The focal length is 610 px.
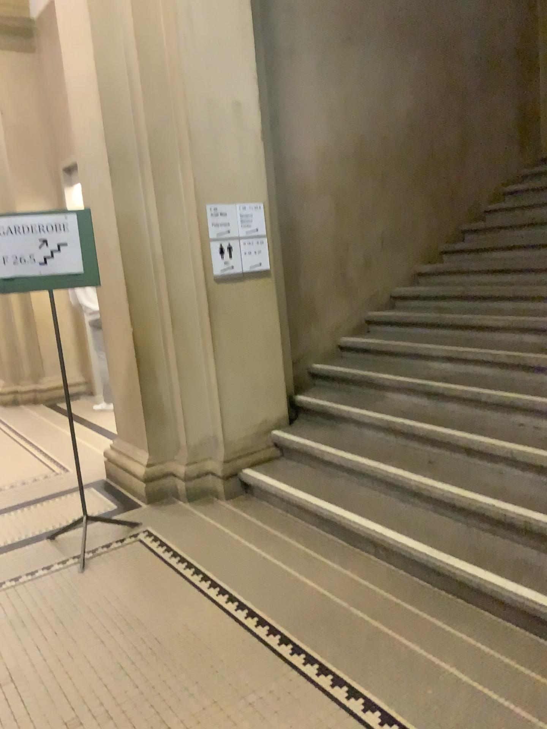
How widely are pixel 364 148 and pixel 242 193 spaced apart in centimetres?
153

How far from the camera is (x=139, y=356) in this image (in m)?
3.91

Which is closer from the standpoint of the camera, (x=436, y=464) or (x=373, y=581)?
(x=373, y=581)

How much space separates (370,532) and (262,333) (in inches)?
64.2

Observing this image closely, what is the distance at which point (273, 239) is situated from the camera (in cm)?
423

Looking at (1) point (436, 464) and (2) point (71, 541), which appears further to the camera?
(2) point (71, 541)

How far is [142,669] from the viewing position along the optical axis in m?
2.30

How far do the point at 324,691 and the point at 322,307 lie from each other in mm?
3043

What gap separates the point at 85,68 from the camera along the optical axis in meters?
3.51

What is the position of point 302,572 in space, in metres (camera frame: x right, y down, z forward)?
(0.13, 0.99, 2.88)

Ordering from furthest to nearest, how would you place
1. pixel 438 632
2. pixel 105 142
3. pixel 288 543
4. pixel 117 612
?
pixel 105 142 > pixel 288 543 > pixel 117 612 > pixel 438 632

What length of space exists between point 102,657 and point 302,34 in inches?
162

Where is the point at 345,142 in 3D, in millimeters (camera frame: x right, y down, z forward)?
(541, -1697, 4699)

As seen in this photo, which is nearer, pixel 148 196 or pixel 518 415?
pixel 518 415

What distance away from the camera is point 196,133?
3.59 m

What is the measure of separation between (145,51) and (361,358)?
246 centimetres

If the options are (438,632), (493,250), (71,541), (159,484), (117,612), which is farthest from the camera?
(493,250)

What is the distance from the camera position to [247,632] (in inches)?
96.7

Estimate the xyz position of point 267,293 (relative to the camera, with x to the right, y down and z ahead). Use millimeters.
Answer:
(-46, -464, 4090)

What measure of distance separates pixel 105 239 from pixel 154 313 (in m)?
0.54

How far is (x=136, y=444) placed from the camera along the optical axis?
13.3 feet

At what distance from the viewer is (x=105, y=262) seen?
3832 millimetres

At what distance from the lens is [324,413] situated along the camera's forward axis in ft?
13.6
